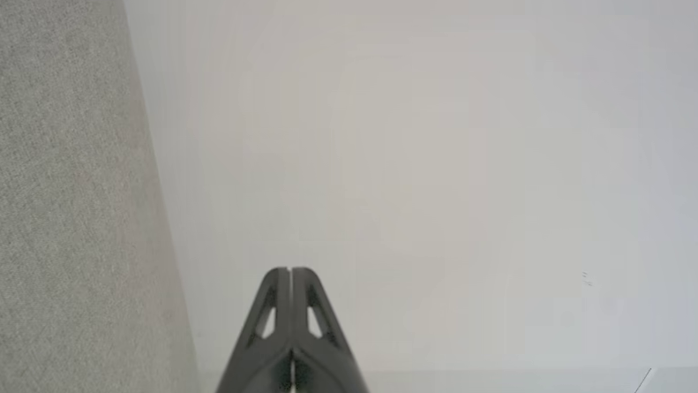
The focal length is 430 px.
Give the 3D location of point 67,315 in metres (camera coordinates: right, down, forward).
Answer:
(-0.151, 0.064, 0.213)

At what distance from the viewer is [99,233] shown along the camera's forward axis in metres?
0.252

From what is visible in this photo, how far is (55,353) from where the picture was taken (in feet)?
0.663

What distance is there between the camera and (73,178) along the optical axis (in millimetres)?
225

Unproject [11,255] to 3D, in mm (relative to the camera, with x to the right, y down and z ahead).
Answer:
(-148, 26, 172)

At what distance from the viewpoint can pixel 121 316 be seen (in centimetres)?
28.0

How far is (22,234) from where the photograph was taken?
179mm

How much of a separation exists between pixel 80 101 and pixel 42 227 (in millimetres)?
85

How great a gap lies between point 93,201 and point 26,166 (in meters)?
0.064

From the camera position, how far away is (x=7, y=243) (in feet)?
0.554

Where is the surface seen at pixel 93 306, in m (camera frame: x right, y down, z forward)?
(-0.154, 0.066, 0.242)

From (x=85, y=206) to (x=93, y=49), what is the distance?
10.5 centimetres

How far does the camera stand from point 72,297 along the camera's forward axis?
0.219 m

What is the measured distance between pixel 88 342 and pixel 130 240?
0.085m

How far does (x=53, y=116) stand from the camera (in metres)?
0.209

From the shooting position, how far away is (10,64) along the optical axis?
0.177m
